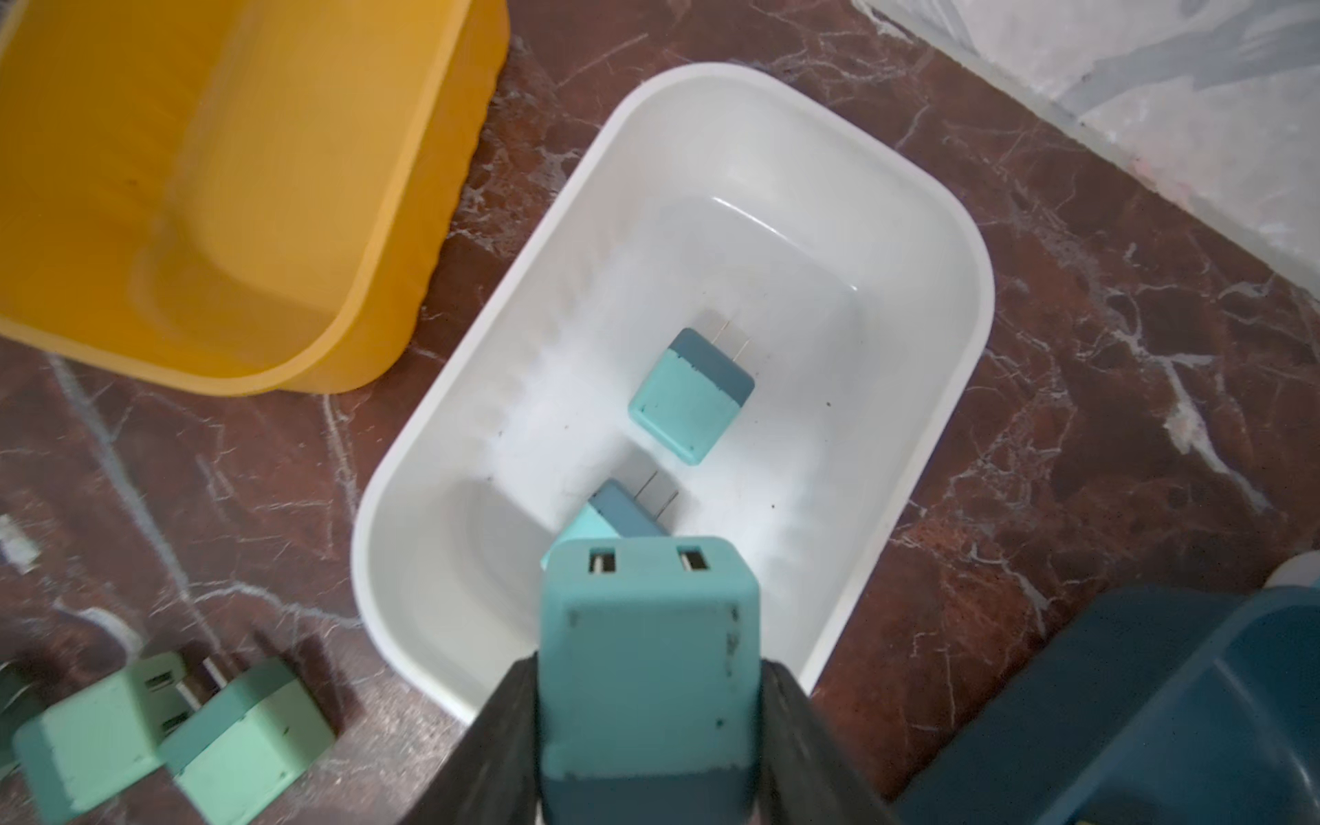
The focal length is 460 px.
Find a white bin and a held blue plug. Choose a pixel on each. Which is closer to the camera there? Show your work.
White bin: at (929, 214), depth: about 18.5 cm
Held blue plug: at (643, 629), depth: about 8.1 cm
Depths: 8.1 < 18.5
Closer: held blue plug
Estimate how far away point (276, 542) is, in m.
0.219
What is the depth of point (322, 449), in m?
0.225
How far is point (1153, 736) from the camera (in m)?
0.216
